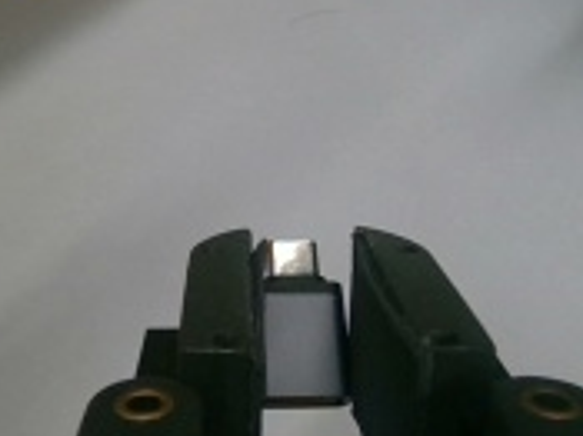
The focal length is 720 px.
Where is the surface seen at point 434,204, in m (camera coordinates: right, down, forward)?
(0.043, -0.004, 0.225)

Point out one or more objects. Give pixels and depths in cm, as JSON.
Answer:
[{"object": "small white adapter", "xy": [304, 334], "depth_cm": 9.1}]

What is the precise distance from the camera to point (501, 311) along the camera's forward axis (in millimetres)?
207

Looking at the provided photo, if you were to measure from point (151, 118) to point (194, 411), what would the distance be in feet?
0.560

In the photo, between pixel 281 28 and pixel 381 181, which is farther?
pixel 281 28

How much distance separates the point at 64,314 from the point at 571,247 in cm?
14.9

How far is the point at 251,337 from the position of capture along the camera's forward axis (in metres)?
0.077

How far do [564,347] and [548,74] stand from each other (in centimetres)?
10.5

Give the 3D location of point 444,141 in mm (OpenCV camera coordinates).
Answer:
(49, -24, 239)

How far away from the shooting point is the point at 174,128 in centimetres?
22.7

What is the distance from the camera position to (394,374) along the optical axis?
7.9 centimetres

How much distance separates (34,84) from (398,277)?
6.98 inches

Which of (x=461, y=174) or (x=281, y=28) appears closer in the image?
(x=461, y=174)

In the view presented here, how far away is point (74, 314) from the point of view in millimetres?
187

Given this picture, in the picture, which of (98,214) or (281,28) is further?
(281,28)

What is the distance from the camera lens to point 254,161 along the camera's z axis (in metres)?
0.223

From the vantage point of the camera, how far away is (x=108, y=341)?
0.604 ft

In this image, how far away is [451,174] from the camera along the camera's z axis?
0.232m
